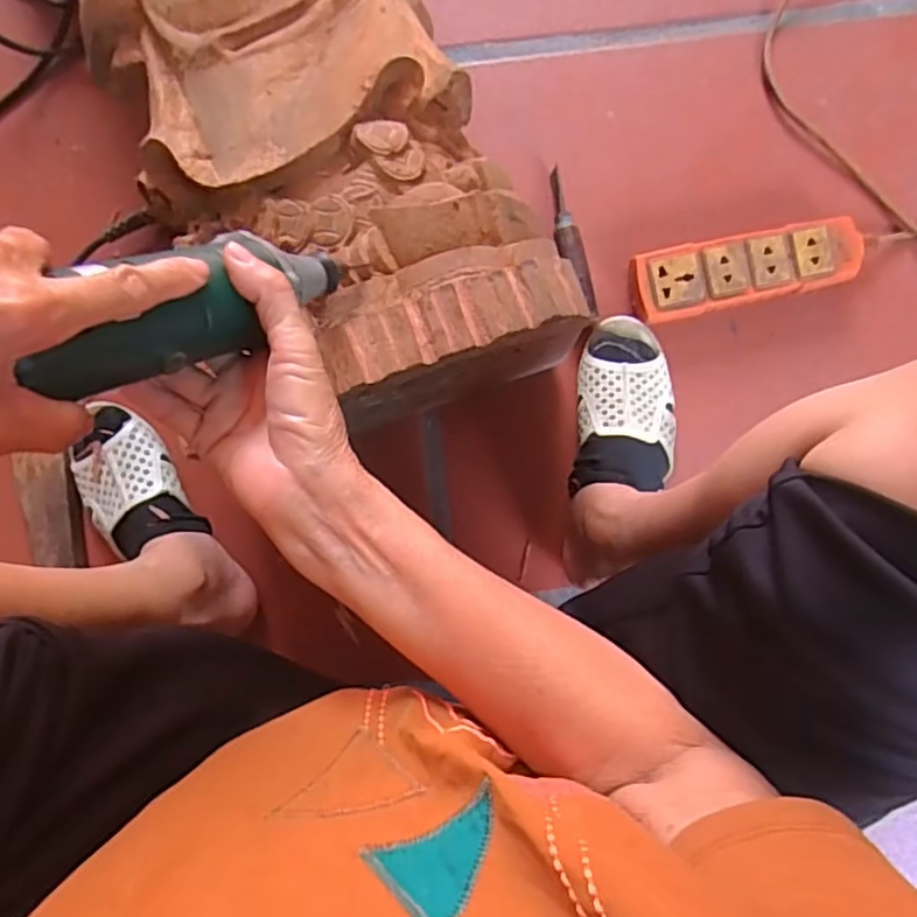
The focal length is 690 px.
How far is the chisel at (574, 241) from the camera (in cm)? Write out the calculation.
Opposite edges: (549, 174), (596, 317)
Actual span ≈ 13.8 cm
Span in pixels = √((596 - 549)² + (317 - 174)²) = 151 px
Depth = focal length × actual span / span in pixels = 690 × 13.8 / 151 = 63.1 cm
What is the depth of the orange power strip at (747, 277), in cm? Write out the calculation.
Opposite edges: (632, 292), (865, 241)
Actual span ≈ 21.5 cm
Span in pixels = √((865 - 632)² + (292 - 241)²) = 239 px
Depth = focal length × actual span / span in pixels = 690 × 21.5 / 239 = 62.1 cm
